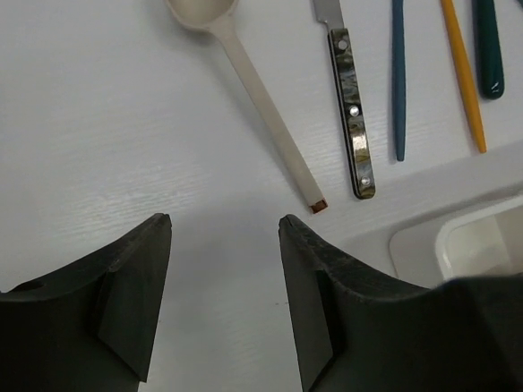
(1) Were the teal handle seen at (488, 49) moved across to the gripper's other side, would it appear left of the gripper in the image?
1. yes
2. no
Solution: 1. yes
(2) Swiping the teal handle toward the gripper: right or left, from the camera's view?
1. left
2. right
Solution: 1. left
